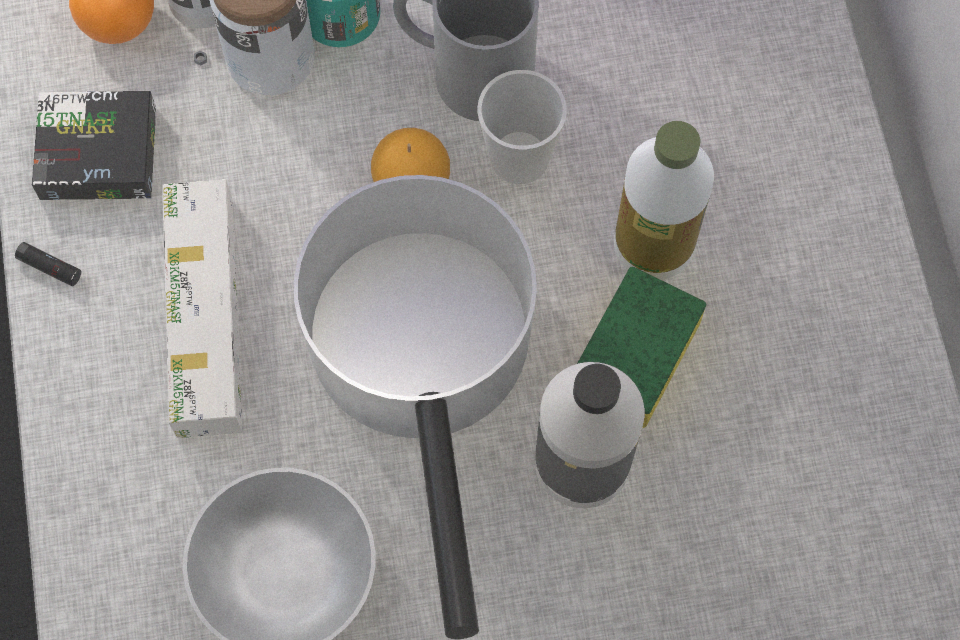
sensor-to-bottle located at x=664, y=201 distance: 125 cm
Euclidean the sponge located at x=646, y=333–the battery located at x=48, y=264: 45 cm
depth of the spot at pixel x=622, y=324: 131 cm
